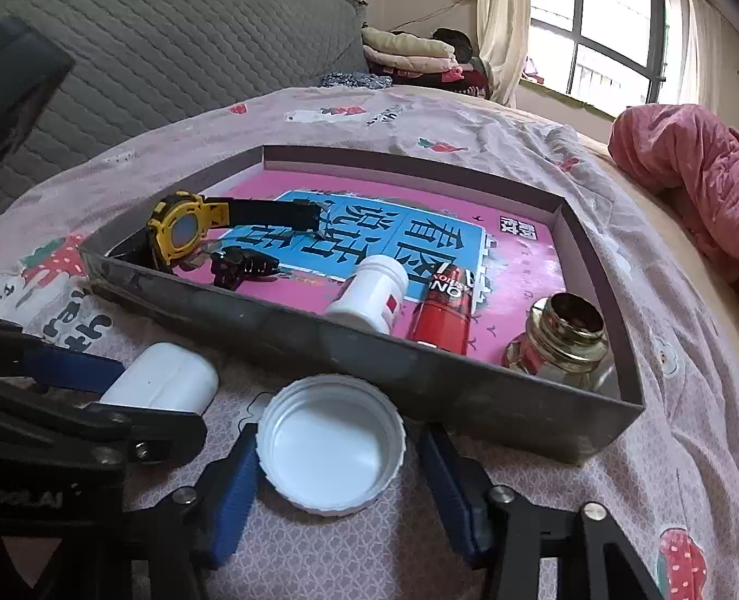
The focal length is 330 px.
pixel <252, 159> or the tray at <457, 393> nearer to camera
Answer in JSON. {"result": "tray at <457, 393>"}
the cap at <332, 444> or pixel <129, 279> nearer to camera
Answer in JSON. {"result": "cap at <332, 444>"}
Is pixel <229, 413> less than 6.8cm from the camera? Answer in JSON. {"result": false}
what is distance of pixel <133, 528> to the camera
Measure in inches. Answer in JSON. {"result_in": 2.0}
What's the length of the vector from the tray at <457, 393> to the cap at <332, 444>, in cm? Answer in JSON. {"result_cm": 4.6}
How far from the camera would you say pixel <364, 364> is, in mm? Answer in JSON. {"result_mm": 113}
